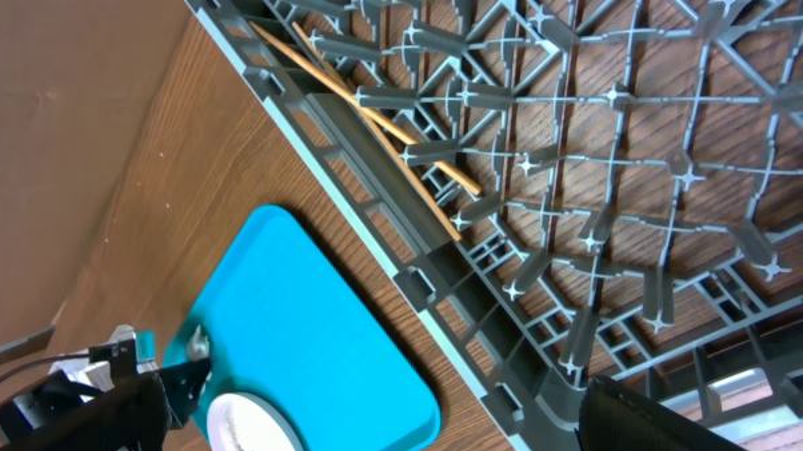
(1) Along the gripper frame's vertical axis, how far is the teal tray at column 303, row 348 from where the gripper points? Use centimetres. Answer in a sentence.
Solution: The TCP, moving up or down in gripper coordinates to center on the teal tray at column 303, row 348, needs to go 25.9 cm down.
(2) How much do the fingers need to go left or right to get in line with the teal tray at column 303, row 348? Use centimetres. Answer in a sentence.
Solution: I need to move sideways to line up with the teal tray at column 303, row 348, and the move is 8.4 cm left.
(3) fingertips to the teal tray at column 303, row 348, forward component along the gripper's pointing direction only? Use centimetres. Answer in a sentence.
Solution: The remaining forward travel before the fingers are even with the teal tray at column 303, row 348 is 33.8 cm.
